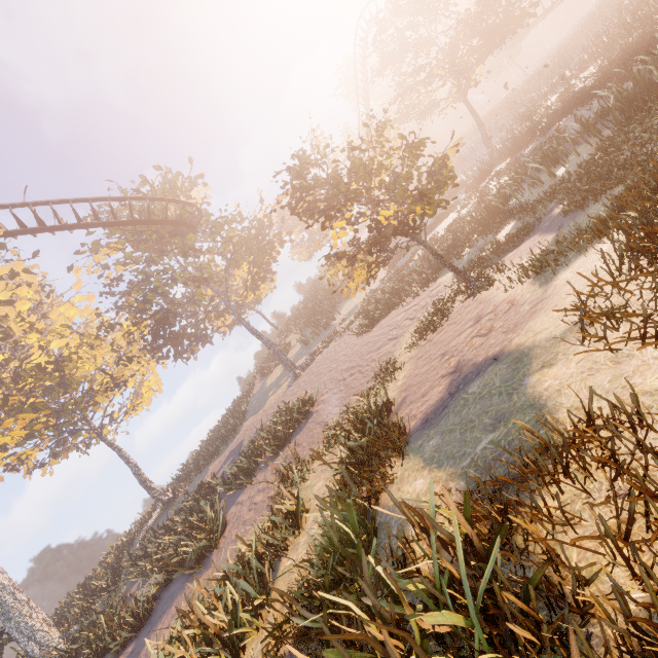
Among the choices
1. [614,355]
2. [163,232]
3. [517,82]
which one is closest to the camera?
[614,355]

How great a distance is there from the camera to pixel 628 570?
2.19 meters

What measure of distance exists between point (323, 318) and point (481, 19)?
2410 centimetres

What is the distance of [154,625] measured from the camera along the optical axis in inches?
401

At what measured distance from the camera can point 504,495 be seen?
300cm

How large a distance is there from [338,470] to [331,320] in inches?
981

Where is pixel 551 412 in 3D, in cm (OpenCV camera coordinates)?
(263, 99, 389)

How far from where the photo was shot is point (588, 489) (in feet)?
9.26

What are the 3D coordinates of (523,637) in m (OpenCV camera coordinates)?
(1.35, 2.14, 2.28)

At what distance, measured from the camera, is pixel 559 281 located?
638 centimetres

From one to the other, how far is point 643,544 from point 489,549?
1075 mm

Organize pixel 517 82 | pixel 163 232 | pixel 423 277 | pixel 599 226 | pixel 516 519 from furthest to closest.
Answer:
pixel 517 82 → pixel 163 232 → pixel 423 277 → pixel 599 226 → pixel 516 519

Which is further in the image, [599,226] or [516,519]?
[599,226]

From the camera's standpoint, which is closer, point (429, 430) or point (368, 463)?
point (429, 430)

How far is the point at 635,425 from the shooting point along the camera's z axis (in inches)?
115

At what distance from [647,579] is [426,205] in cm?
917

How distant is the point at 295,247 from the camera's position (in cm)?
4762

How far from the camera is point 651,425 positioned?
8.68 ft

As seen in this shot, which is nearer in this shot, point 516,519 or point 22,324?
point 516,519

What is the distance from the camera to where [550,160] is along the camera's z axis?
44.8ft

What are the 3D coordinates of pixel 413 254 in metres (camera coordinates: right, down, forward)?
(6.41, -5.64, 24.88)

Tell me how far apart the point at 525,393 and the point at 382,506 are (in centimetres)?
297

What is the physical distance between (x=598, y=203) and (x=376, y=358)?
9.13m
